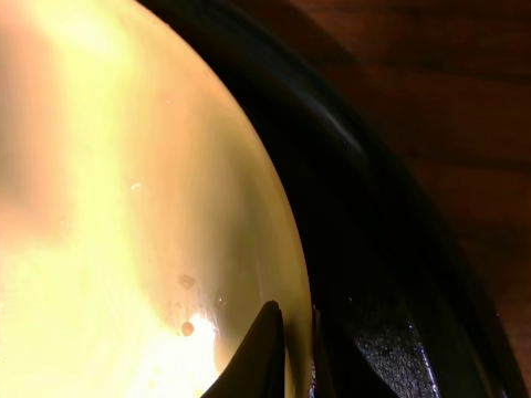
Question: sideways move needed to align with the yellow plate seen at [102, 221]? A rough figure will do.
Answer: From here, 5 cm to the left.

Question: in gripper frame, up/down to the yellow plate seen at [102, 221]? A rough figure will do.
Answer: Looks like 2 cm up.

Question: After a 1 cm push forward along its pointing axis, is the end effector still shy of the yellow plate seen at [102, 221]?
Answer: Yes.

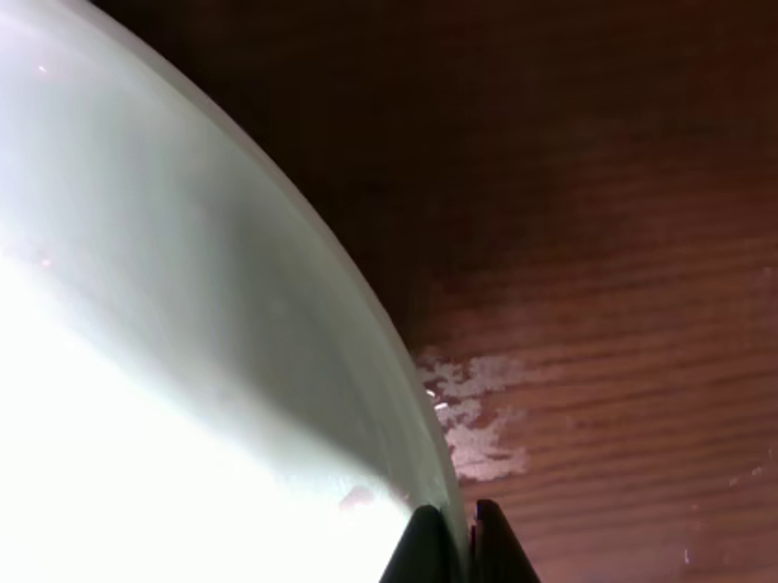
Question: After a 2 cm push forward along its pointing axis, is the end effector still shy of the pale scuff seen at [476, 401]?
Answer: Yes.

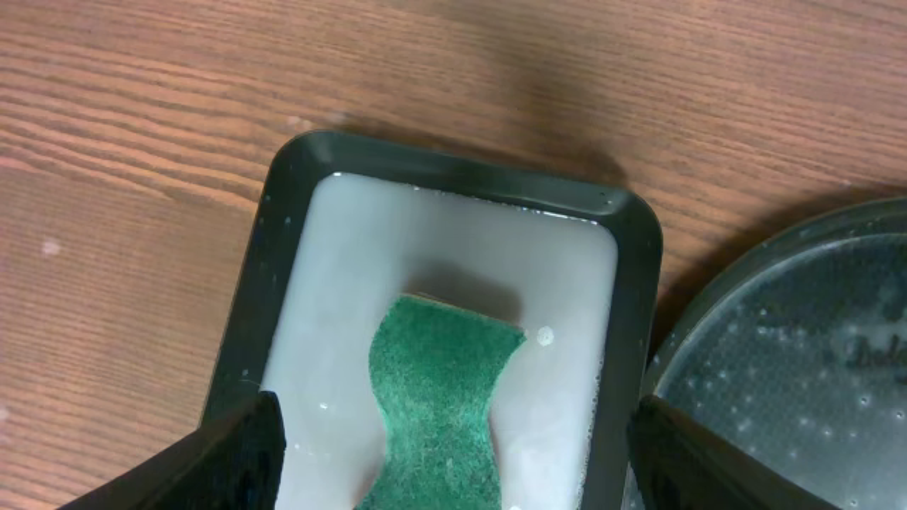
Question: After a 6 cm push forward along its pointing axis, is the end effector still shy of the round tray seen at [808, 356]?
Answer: Yes.

